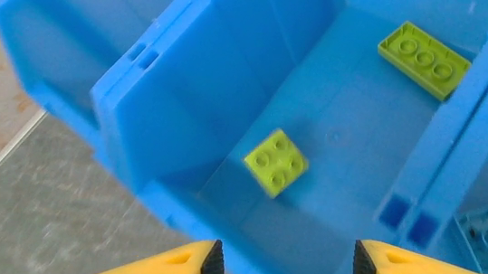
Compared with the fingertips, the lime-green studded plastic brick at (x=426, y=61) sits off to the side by 10.1 centimetres to the right.
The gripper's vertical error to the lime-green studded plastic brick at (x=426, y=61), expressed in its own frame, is 0.1 centimetres up.
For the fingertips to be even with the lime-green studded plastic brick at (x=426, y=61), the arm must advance 18.2 centimetres.
